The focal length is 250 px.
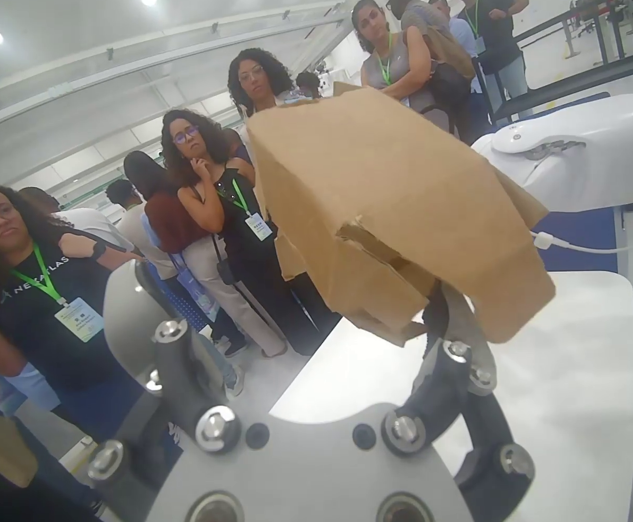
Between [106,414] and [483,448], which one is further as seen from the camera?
[106,414]

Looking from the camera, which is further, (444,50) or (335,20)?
(335,20)

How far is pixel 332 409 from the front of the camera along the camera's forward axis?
0.53 m

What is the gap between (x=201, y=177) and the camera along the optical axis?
46.34 inches

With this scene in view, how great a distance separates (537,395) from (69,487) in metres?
2.48

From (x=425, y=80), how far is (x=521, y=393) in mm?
1455

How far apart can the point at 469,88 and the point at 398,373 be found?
5.230ft

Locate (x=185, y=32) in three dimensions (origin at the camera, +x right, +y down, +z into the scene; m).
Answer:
(-2.057, -3.579, 3.687)

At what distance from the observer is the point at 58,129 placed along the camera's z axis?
11.884 ft

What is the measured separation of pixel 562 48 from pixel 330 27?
4495 millimetres

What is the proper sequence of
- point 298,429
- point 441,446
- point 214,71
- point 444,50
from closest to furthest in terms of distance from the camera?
1. point 298,429
2. point 441,446
3. point 444,50
4. point 214,71

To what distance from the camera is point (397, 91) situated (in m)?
1.32

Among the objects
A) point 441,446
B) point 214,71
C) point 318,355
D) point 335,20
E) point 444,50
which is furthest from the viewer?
point 335,20

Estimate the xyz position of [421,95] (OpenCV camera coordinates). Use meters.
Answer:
(0.562, -0.888, 1.322)

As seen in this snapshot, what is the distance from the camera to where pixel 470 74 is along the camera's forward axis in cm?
131.6

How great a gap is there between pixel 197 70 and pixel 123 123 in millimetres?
1669

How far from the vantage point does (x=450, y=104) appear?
4.435 feet

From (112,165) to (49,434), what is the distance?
427.5 centimetres

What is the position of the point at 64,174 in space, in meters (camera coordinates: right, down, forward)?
(-4.334, -1.478, 4.009)

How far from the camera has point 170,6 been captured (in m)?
3.26

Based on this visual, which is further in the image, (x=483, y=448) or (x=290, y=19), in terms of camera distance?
(x=290, y=19)

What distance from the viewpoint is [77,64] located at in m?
3.01

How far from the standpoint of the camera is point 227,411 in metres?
0.06
